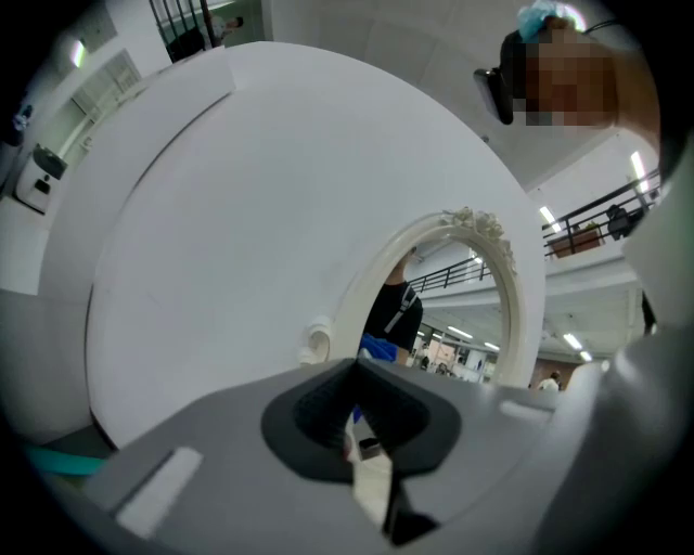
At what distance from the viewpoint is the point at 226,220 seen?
1.037ft

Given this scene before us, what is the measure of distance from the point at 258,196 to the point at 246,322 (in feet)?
0.941

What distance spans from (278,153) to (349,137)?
21.6 centimetres

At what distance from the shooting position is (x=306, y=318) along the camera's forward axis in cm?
30.0

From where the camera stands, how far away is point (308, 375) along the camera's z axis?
8.0cm

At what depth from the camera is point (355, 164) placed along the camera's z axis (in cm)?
37.9

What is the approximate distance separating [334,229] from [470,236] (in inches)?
13.88

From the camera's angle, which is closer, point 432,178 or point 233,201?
point 233,201

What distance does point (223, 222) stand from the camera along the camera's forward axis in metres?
0.315

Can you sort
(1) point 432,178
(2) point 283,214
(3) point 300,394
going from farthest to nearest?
(1) point 432,178 → (2) point 283,214 → (3) point 300,394

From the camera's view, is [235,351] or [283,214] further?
[283,214]

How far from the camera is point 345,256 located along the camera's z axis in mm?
328

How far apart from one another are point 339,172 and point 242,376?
0.509 metres

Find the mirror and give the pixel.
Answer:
(455, 315)

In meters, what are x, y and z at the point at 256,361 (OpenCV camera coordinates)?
(-0.188, 0.164, 0.275)

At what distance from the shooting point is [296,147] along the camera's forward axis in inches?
14.72

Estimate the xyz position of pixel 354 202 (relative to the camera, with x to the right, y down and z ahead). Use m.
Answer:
(0.005, -0.175, 0.354)

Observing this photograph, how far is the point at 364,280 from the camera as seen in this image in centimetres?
29.7
